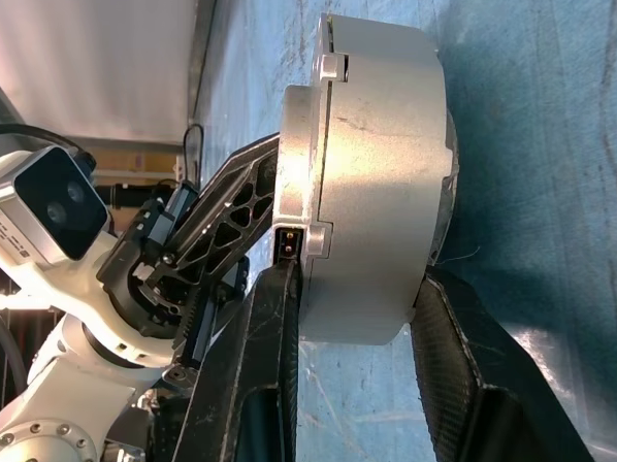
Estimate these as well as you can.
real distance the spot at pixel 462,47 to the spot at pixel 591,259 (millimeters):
70
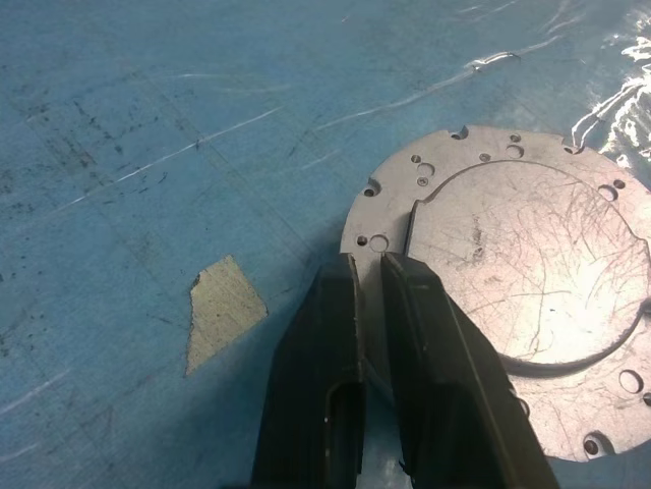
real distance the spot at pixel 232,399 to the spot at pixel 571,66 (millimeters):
267
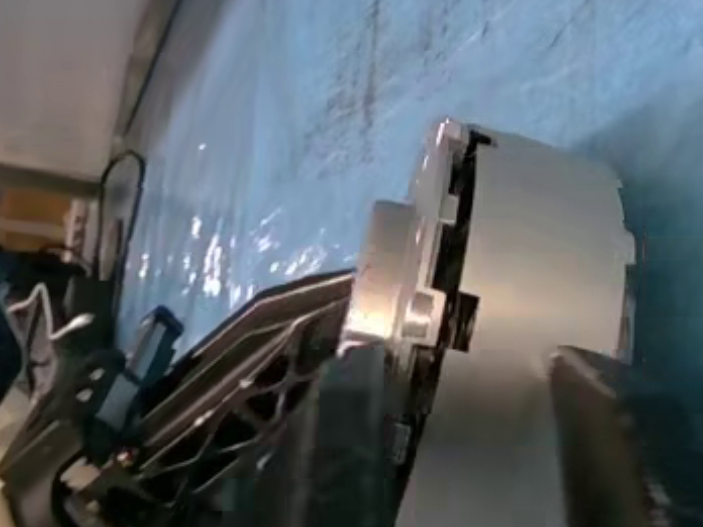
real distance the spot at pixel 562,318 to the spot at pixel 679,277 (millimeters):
42
